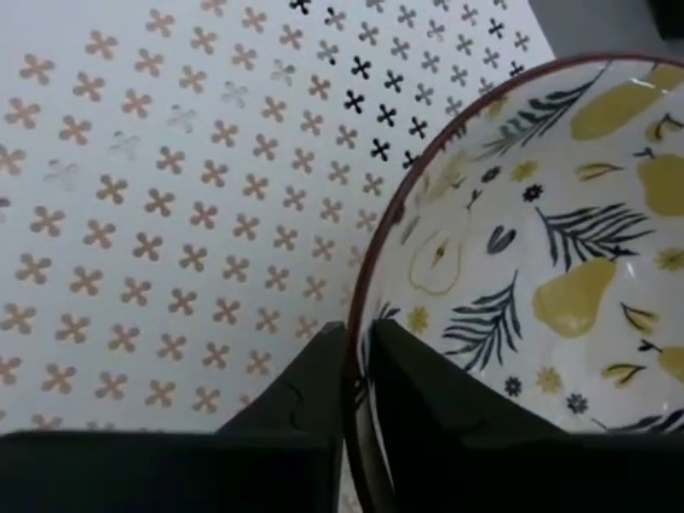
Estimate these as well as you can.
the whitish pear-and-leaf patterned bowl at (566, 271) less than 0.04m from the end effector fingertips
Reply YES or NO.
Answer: NO.
